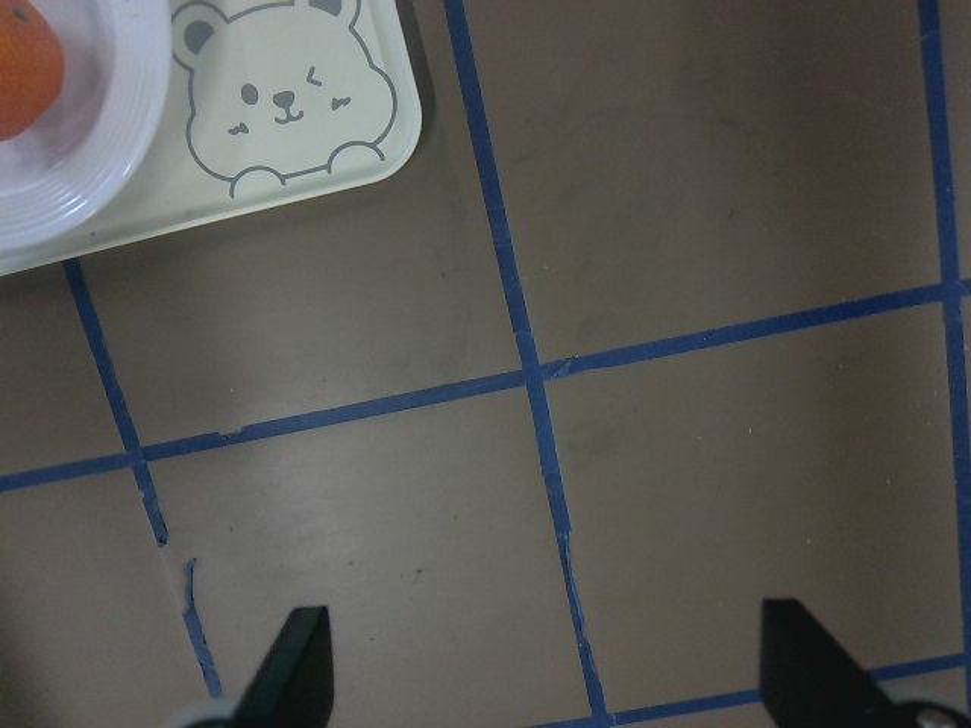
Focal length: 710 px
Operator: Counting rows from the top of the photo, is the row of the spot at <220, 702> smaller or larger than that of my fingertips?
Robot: larger
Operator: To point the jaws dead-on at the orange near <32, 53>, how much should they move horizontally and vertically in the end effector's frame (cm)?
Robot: left: 22.7 cm; up: 18.4 cm
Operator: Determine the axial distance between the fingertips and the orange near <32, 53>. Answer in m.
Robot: about 0.190 m
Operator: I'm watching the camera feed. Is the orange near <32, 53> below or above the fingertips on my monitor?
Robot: above
